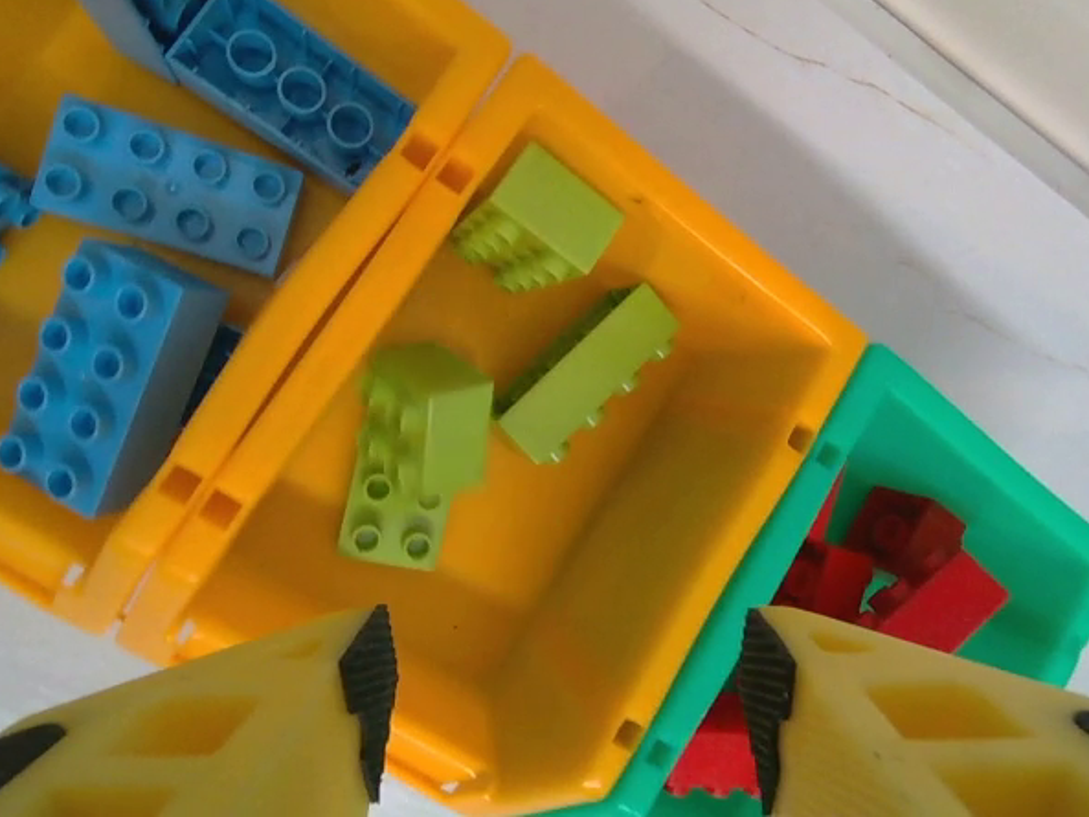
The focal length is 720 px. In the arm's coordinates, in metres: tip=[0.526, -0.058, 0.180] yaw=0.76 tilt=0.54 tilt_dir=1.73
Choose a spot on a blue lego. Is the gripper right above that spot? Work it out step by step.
Blue lego: at (125, 338)
Going straight down, the gripper lands at: (440, 506)
Gap right in the picture ≈ -0.075 m
Gap up in the picture ≈ 0.045 m
Picture right, in the arm's axes = (cos(yaw), sin(yaw)) = (cos(0.76), sin(0.76)) = (0.725, 0.689)
Picture up, in the arm's axes = (-sin(yaw), cos(yaw)) = (-0.689, 0.725)
Move = gap right × picture right + gap up × picture up = -0.075 × (0.725, 0.689) + 0.045 × (-0.689, 0.725) = (-0.085, -0.019) m
Target = tip + move = (0.526, -0.058) + (-0.085, -0.019) = (0.441, -0.077) m
Length of the move = √((-0.085)² + (-0.019)²) = 0.087 m
Lined up (within 0.02 m)? 0.087 ≥ 0.02, so no
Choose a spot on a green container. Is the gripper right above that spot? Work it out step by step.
Green container: at (893, 432)
Going straight down, the gripper lands at: (440, 506)
Gap right in the picture ≈ 0.139 m
Gap up in the picture ≈ 0.014 m
Picture right, in the arm's axes = (cos(yaw), sin(yaw)) = (cos(0.76), sin(0.76)) = (0.725, 0.689)
Picture up, in the arm's axes = (-sin(yaw), cos(yaw)) = (-0.689, 0.725)
Move = gap right × picture right + gap up × picture up = 0.139 × (0.725, 0.689) + 0.014 × (-0.689, 0.725) = (0.091, 0.106) m
Target = tip + move = (0.526, -0.058) + (0.091, 0.106) = (0.617, 0.048) m
Length of the move = √(0.091² + 0.106²) = 0.140 m
Lined up (within 0.02 m)? 0.140 ≥ 0.02, so no
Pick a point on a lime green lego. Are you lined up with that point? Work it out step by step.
Lime green lego: at (542, 228)
Going straight down, the gripper lands at: (440, 506)
Gap right in the picture ≈ 0.024 m
Gap up in the picture ≈ 0.071 m
Picture right, in the arm's axes = (cos(yaw), sin(yaw)) = (cos(0.76), sin(0.76)) = (0.725, 0.689)
Picture up, in the arm's axes = (-sin(yaw), cos(yaw)) = (-0.689, 0.725)
Move = gap right × picture right + gap up × picture up = 0.024 × (0.725, 0.689) + 0.071 × (-0.689, 0.725) = (-0.032, 0.068) m
Target = tip + move = (0.526, -0.058) + (-0.032, 0.068) = (0.494, 0.010) m
Length of the move = √((-0.032)² + 0.068²) = 0.075 m
Lined up (within 0.02 m)? 0.075 ≥ 0.02, so no
